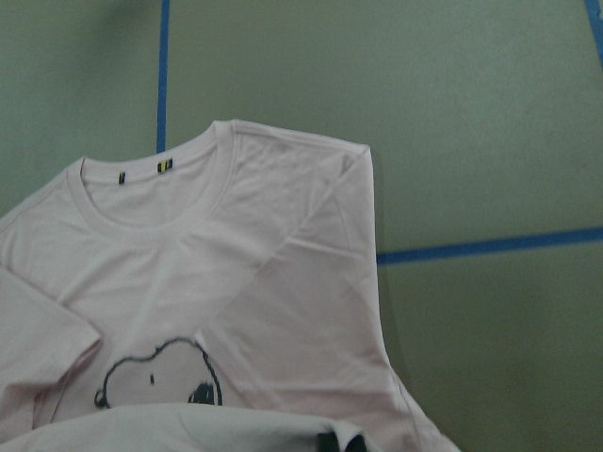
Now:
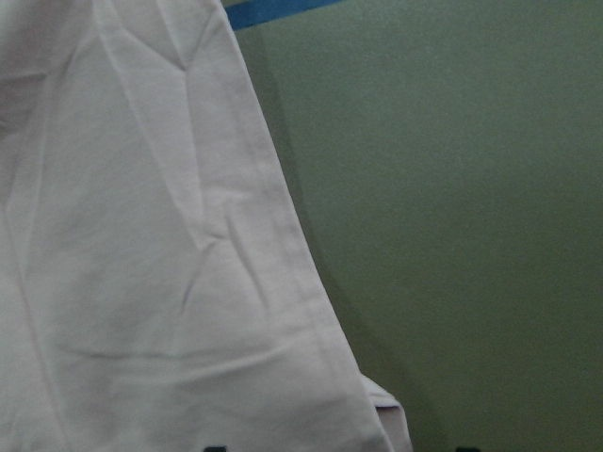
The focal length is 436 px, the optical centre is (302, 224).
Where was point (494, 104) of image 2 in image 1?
[540, 320]
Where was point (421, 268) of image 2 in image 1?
[498, 399]
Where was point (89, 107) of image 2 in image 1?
[333, 290]
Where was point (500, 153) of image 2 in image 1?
[543, 346]
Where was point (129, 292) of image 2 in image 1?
[344, 386]
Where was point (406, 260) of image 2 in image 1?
[490, 393]
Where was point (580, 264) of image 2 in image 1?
[583, 410]
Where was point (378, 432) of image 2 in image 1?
out of view
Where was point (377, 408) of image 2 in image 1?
out of view
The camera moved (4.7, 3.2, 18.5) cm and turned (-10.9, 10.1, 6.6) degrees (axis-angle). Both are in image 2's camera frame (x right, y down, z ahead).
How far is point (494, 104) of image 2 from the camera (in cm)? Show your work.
In image 1: (540, 320)
Lens distortion: small
With the camera's turn undone = (540, 320) rotated by (10.9, -10.1, -6.6) degrees = (449, 211)
Shift in y = 211 − 104 = 107 px
Pixels from centre = 211 − 224 = -13 px
Depth = (focal length × move down − pixels from centre × move ahead) / shift = (436 × 3.2 − (-13) × 18.5) / 107 = (1395.2 − (-240.5)) / 107 = 1635.7 / 107 = 15.3 cm
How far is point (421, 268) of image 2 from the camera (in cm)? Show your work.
In image 1: (498, 399)
Lens distortion: small
With the camera's turn undone = (498, 399) rotated by (10.9, -10.1, -6.6) degrees = (416, 285)
Shift in y = 285 − 268 = 17 px
Pixels from centre = 285 − 224 = 61 px
Depth = (focal length × move down − pixels from centre × move ahead) / shift = (436 × 3.2 − 61 × 18.5) / 17 = (1395.2 − 1128.5) / 17 = 266.7 / 17 = 15.7 cm
